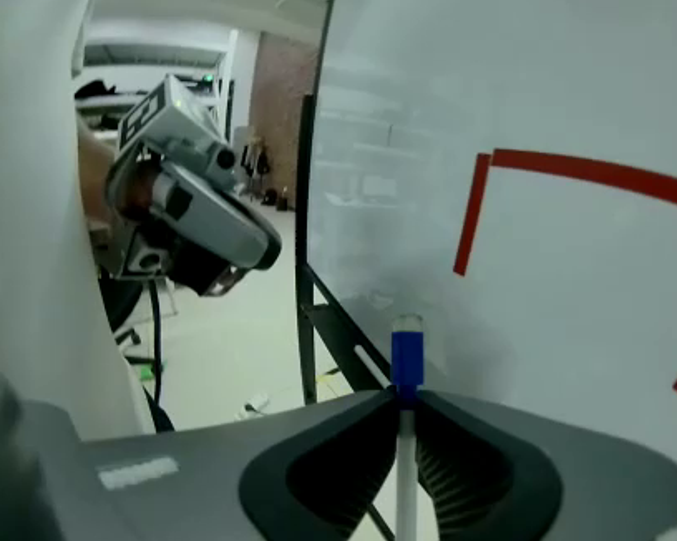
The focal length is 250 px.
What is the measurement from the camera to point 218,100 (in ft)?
5.159

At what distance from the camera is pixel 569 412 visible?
0.284ft

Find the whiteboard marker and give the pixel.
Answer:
[407,467]

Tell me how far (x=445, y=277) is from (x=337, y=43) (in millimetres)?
377

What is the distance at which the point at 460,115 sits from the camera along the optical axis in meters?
0.135

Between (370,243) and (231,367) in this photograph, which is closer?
(370,243)

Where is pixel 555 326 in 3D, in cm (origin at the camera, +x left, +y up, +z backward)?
(-10.8, -3.0, -9.5)

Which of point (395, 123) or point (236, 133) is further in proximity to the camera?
point (236, 133)

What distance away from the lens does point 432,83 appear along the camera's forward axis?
0.152m

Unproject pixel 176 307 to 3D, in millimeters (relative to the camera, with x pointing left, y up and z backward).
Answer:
(1163, -262, -1733)

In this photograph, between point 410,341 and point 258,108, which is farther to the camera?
point 258,108

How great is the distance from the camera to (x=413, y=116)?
6.95 inches

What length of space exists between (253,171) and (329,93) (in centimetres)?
475.9

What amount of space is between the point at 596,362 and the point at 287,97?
4.781 m

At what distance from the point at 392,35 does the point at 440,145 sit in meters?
0.147

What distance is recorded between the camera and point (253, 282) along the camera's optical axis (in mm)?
2063

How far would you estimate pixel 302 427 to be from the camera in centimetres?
7.5

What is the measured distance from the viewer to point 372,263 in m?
0.264
